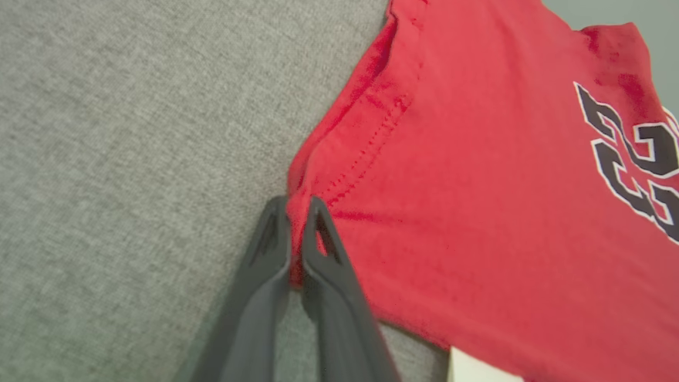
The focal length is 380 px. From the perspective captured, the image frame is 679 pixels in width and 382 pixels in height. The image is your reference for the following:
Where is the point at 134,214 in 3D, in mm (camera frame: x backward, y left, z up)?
(-79, 46, -5)

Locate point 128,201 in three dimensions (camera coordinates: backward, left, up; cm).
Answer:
(-7.9, 4.8, -0.2)

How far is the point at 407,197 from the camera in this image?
5.04 inches

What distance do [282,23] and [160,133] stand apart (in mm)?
64

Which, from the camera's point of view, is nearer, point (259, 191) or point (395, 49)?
point (259, 191)

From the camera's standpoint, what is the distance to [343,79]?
5.31 inches

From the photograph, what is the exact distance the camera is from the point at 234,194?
94 mm

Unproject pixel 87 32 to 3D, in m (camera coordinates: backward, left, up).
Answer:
(-0.088, 0.065, 0.042)

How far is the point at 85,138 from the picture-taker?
0.08 m

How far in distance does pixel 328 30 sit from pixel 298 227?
3.36 inches

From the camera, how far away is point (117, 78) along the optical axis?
3.46 inches

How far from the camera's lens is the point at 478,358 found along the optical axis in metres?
0.12

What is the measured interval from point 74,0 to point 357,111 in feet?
0.30

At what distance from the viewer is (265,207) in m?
0.09

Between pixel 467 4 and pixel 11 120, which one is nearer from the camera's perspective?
pixel 11 120

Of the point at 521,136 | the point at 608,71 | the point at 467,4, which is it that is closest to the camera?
the point at 521,136

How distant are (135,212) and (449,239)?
0.10 metres

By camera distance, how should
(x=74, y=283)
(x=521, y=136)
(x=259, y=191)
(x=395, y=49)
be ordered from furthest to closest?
(x=521, y=136) → (x=395, y=49) → (x=259, y=191) → (x=74, y=283)

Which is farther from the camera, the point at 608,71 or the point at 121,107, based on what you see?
the point at 608,71

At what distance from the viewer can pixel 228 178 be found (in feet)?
0.31

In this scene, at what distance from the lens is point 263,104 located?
0.362ft

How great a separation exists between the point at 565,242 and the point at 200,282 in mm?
150

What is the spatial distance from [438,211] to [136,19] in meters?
0.11
